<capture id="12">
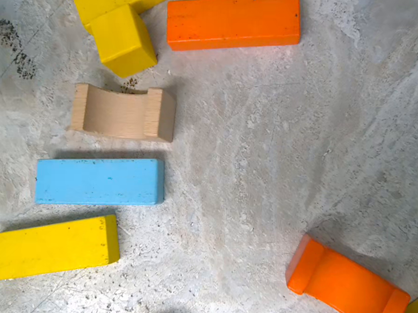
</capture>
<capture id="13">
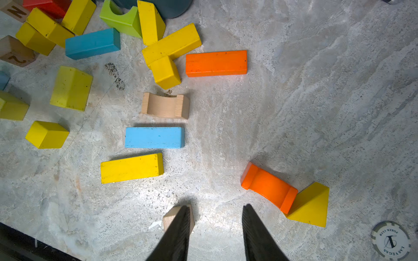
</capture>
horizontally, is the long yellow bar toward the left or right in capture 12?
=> left
